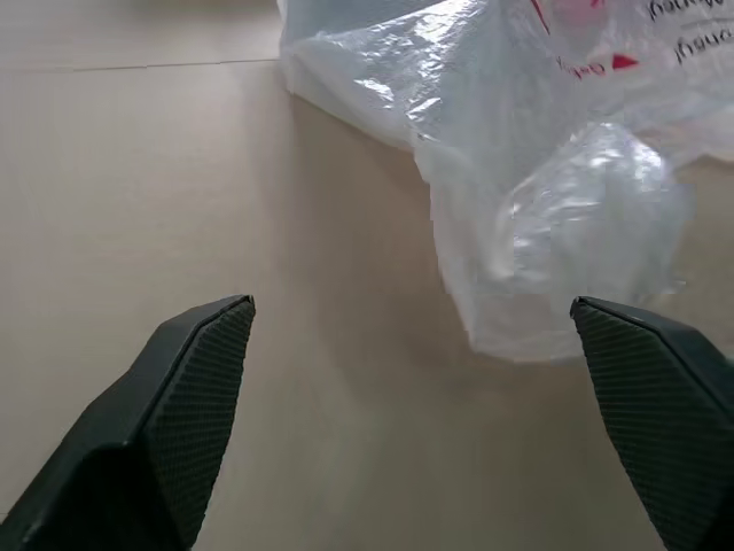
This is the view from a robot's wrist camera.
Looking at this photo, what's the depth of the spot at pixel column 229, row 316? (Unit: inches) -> 3.5 in.
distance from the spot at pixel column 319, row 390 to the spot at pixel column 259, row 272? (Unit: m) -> 0.051 m.
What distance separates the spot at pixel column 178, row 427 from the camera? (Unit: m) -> 0.064 m.
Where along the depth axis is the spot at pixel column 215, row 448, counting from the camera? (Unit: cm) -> 7.6 cm.
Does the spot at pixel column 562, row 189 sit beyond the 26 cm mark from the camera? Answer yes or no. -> No.
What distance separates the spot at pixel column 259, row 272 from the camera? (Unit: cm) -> 15.6 cm.
